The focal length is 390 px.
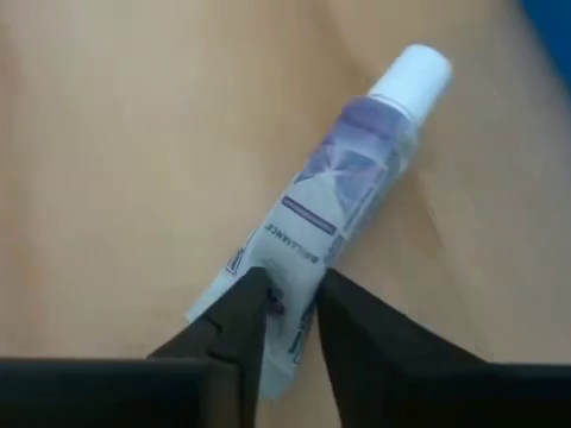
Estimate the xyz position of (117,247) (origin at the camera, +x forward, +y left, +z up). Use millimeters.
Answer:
(120, 54, -11)

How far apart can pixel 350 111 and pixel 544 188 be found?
0.068 m

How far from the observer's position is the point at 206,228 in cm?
12.2

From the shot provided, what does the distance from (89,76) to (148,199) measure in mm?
57

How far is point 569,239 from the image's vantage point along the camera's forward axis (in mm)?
120

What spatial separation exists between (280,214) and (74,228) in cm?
7.1

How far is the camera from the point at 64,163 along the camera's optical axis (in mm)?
130

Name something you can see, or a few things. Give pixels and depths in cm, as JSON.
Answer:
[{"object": "tube", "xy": [331, 226], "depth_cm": 10.2}]

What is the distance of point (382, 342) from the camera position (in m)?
0.065

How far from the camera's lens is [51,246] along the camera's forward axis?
12.1cm

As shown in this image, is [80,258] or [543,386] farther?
[80,258]

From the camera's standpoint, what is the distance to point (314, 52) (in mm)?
143

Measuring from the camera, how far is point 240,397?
62 mm

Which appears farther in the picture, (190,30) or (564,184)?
(190,30)

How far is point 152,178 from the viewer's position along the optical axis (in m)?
0.128

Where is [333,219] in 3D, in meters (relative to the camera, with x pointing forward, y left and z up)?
(0.103, -0.012, -0.001)

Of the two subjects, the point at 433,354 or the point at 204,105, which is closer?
the point at 433,354

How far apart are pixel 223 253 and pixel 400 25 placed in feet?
0.350
